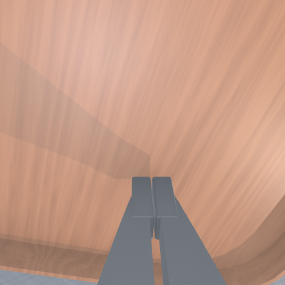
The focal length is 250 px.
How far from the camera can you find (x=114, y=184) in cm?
15.2

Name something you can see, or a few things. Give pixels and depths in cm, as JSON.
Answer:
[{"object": "tray", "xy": [128, 103], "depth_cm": 12.5}]

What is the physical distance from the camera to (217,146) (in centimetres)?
14.2

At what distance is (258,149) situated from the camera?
0.474 feet

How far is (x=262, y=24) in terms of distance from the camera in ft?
0.358

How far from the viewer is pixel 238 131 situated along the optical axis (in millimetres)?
137

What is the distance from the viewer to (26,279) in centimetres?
20.3

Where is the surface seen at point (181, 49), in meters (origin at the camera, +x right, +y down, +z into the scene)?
(0.017, -0.041, 0.113)

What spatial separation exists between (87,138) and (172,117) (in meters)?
0.046

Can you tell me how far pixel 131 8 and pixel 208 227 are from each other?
0.144 meters

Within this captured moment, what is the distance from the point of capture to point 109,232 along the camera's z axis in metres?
0.175

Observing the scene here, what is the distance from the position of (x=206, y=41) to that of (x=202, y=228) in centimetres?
12.3

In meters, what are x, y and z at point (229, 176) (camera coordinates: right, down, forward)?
(0.052, 0.020, 0.154)

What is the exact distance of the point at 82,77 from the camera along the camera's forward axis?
11.7cm
